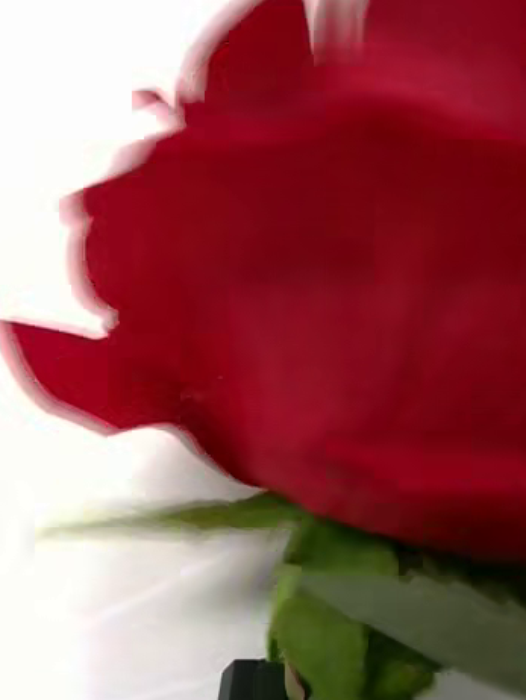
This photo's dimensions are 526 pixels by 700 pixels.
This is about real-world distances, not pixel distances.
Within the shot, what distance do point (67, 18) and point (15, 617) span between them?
0.430 feet

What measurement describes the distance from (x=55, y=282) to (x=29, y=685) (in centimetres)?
7.8

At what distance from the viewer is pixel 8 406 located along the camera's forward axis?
0.396ft

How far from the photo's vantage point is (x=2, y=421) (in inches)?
4.73

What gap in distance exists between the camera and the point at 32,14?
0.473 ft

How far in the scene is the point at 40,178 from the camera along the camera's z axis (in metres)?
0.134

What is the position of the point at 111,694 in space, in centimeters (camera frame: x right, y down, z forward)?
(-2.8, 6.3, 10.6)

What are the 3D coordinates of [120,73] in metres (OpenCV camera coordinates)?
(-0.032, -0.063, 0.140)

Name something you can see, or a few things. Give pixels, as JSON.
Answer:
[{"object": "red rose", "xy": [376, 291]}]

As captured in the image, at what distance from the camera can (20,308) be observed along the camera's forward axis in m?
0.126

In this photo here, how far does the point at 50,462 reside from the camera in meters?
0.117

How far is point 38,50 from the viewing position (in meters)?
0.142

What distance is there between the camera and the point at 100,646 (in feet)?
0.355

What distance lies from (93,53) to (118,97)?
0.52 inches

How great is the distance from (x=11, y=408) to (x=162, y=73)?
8.2 centimetres
